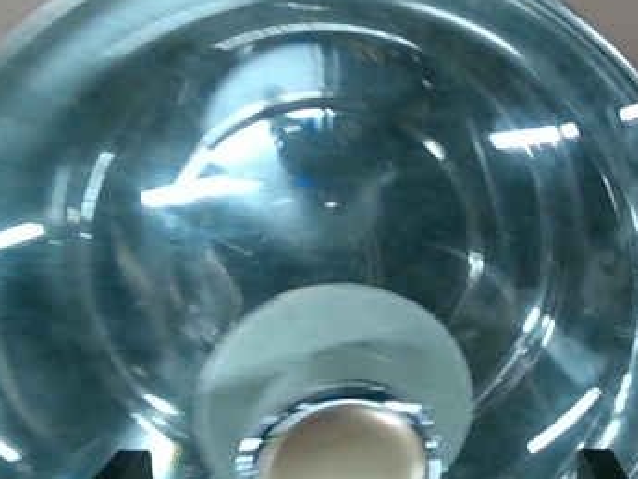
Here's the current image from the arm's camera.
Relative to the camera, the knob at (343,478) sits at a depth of 167 mm.
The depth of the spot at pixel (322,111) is 254 mm.
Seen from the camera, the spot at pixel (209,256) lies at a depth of 269 mm.
